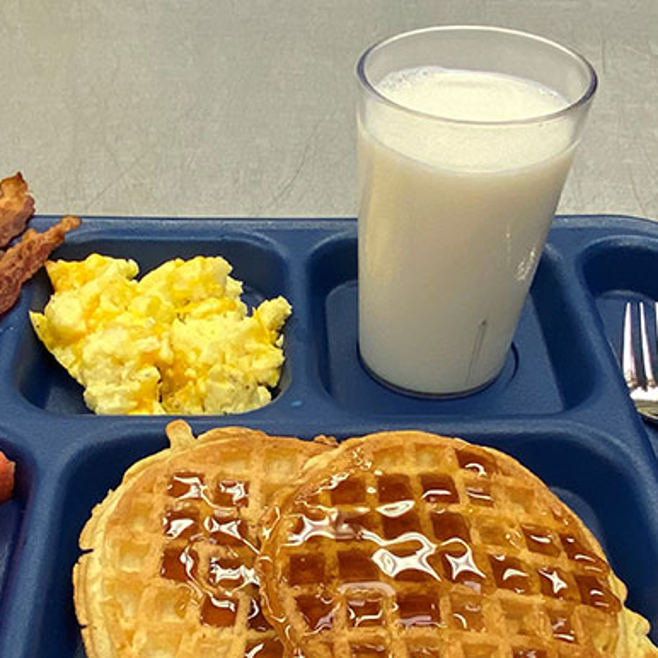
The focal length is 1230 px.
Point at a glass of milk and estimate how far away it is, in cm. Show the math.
Position in the image: (457, 196)
Opposite edges: (416, 391), (491, 29)
Size in the image = sqrt((491 - 416)**2 + (391 - 29)**2) = 370 px
Real size ~ 11.1 cm
Depth = focal length * real size / size in the image = 1230 * 11.1 / 370 = 36.9 cm
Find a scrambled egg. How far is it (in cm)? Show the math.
Position in the image: (162, 336)
Opposite edges: (33, 312), (282, 360)
Size in the image = sqrt((282 - 33)**2 + (360 - 312)**2) = 254 px
Real size ~ 8.6 cm
Depth = focal length * real size / size in the image = 1230 * 8.6 / 254 = 41.6 cm
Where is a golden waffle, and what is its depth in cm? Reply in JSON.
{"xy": [452, 602], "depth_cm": 33.3}
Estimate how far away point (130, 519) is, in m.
0.364
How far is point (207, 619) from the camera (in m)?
0.336
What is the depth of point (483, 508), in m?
0.355
